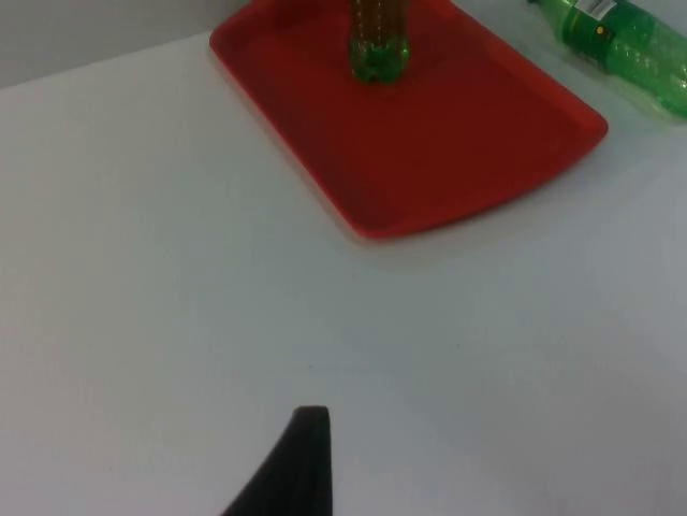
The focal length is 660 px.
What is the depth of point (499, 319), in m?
0.47
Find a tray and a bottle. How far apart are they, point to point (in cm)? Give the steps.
Tray: at (423, 151), depth: about 58.7 cm
Bottle: at (378, 42), depth: about 62.1 cm
Difference in the image plane: about 11.4 cm
Depth difference = 62.1 - 58.7 = 3.4 cm
Distance = sqrt(difference in the image plane^2 + depth difference^2) = sqrt(11.4^2 + 3.4^2) = 11.9 cm
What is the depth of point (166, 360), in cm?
46.2
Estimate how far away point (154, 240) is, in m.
0.54
